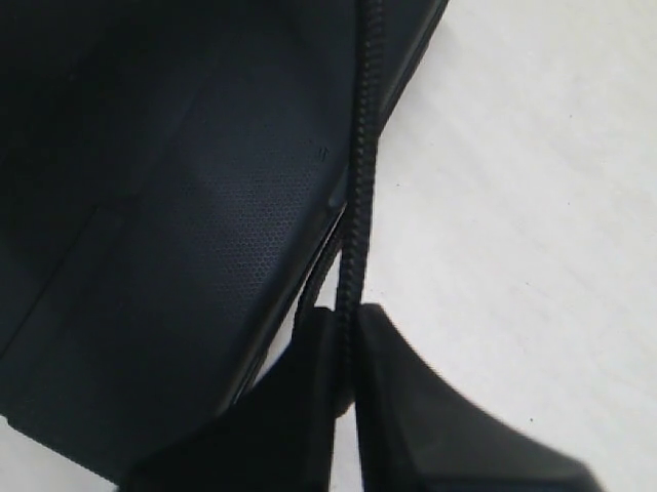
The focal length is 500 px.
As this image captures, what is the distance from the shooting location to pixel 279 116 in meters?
0.197

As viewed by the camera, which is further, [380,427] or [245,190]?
[245,190]

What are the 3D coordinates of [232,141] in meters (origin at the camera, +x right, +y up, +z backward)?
(-0.036, 0.032, -0.192)

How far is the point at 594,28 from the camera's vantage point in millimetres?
302

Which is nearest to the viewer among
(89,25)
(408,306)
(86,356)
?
(86,356)

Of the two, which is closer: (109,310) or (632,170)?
(109,310)

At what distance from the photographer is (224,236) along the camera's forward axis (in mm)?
184

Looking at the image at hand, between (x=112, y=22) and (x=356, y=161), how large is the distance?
134 mm

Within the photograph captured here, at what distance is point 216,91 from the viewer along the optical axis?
19.6 cm

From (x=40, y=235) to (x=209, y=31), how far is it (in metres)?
0.099

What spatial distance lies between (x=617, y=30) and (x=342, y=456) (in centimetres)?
28.6

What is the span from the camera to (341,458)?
229 mm

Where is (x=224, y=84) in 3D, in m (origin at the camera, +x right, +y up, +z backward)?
(-0.040, 0.055, -0.197)

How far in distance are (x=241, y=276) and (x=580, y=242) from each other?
0.184 metres

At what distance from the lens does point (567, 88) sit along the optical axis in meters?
0.290

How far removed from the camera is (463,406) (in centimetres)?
7.3

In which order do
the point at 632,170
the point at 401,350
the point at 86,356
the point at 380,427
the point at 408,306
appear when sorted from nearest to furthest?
1. the point at 380,427
2. the point at 401,350
3. the point at 86,356
4. the point at 408,306
5. the point at 632,170

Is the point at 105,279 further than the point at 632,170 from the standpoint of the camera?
No

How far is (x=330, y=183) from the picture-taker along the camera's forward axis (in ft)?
0.639

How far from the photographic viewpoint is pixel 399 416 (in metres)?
0.070

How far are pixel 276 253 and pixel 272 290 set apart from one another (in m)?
0.014

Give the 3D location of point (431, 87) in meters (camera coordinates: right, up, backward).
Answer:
(0.057, 0.076, -0.279)

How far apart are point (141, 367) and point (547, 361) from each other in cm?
18.8
